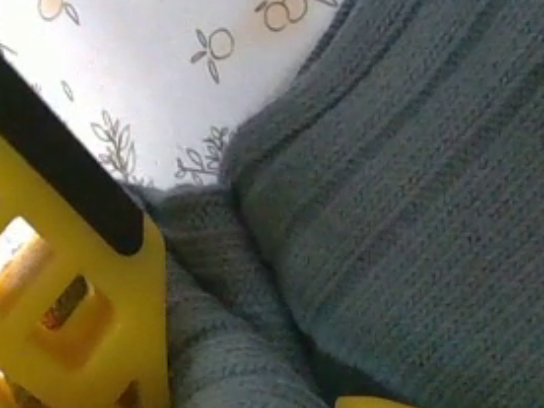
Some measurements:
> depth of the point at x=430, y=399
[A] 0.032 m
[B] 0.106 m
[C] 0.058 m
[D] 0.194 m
[B] 0.106 m
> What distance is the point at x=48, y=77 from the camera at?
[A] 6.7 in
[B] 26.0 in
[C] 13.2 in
[A] 6.7 in
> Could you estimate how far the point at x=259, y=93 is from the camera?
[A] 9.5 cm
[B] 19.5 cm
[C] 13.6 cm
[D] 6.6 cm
[C] 13.6 cm
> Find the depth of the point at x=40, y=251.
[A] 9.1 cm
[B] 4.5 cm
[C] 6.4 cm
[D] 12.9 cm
[A] 9.1 cm
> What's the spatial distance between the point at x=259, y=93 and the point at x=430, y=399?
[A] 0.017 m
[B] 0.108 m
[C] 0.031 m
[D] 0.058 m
[D] 0.058 m
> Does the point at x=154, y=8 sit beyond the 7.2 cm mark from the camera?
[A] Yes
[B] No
[A] Yes
